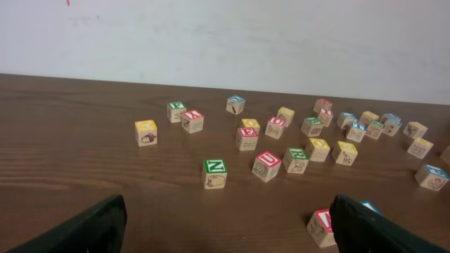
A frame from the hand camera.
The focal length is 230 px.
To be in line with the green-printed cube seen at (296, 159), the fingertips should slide 109 mm right.
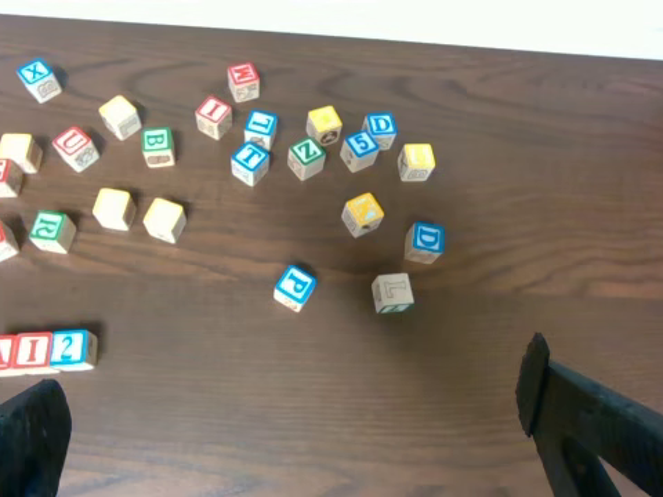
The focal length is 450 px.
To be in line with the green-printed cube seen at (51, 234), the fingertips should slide 226 mm left.
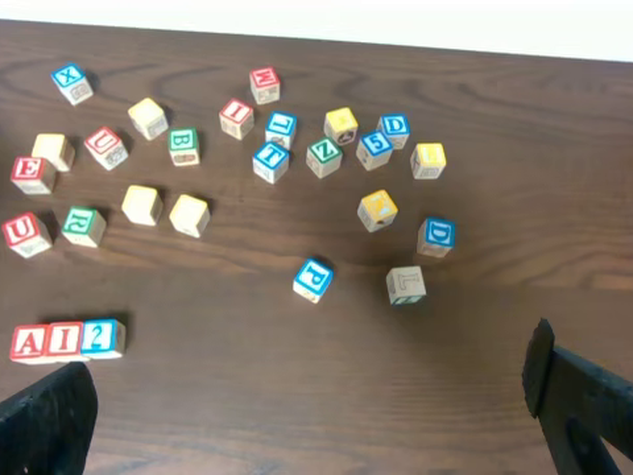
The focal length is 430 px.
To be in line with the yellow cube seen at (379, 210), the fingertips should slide 79 mm right.
